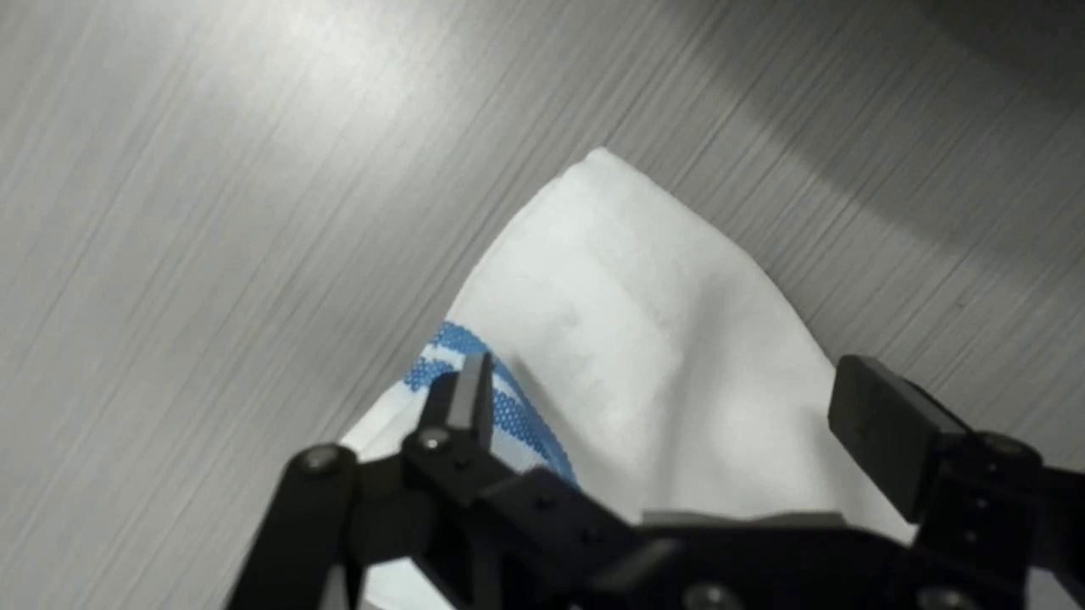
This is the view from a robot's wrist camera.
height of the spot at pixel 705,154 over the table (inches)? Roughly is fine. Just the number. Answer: 0
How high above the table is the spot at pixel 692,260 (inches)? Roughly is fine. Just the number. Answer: 1
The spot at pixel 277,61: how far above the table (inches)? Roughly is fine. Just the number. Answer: 0
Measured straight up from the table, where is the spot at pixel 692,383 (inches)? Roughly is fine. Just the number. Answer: 1
